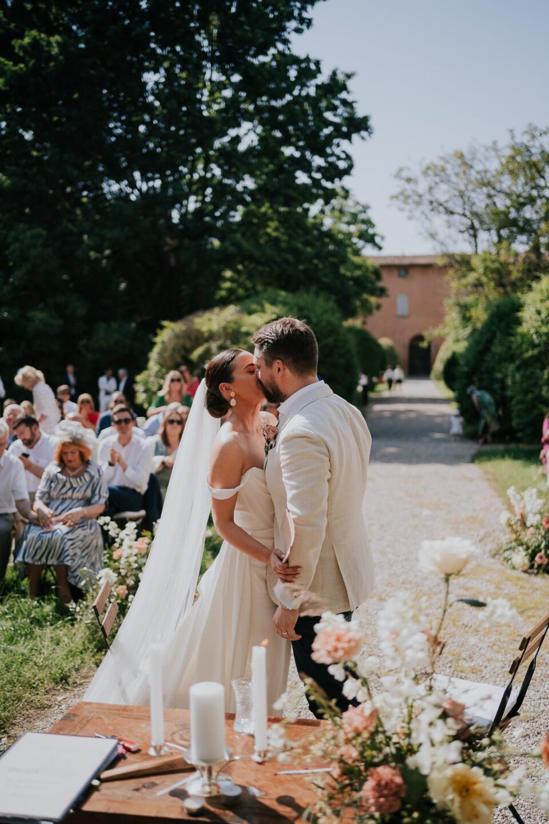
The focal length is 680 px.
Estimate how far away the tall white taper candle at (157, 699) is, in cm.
203.5
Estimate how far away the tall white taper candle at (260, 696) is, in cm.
197.9
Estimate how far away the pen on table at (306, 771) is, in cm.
204.7
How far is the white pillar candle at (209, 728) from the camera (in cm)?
190.6
